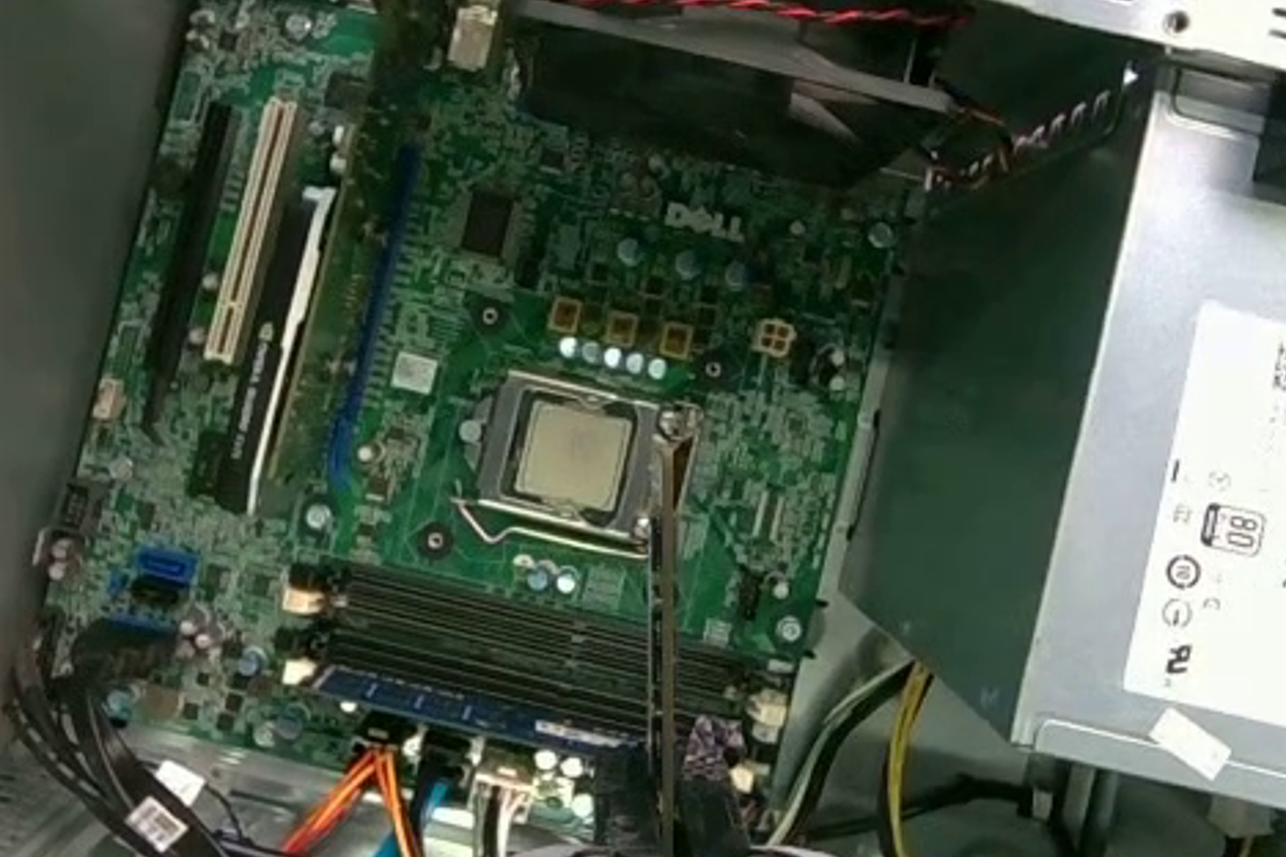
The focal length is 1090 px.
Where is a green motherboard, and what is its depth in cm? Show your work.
Pixel: (419, 317)
Edges: (115, 323), (840, 526)
Apparent size = √((840 - 115)² + (526 - 323)²) = 753 px
Actual size ≈ 24.6 cm
Depth = focal length · actual size / apparent size = 1090 · 24.6 / 753 = 35.6 cm
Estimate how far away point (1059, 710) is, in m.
0.212
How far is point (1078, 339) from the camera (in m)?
0.225
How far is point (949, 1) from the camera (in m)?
0.211
